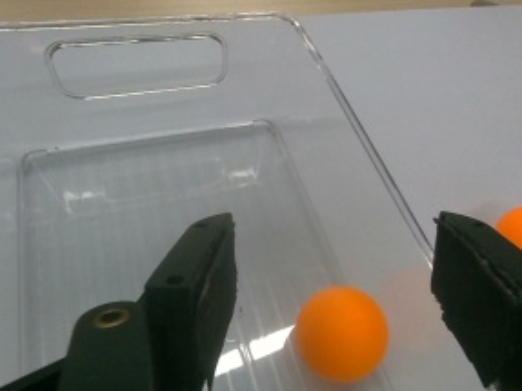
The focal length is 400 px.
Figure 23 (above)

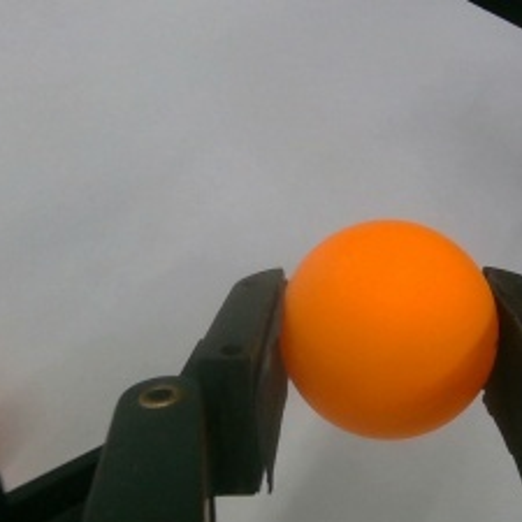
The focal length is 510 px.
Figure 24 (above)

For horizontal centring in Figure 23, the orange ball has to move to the left.
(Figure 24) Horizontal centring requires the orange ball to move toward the left.
